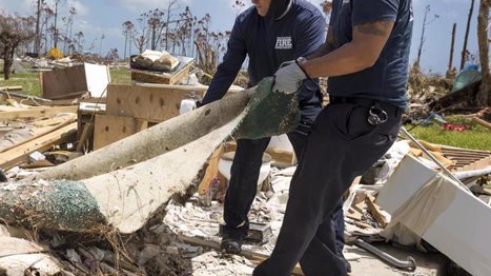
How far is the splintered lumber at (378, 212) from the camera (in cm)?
483.4
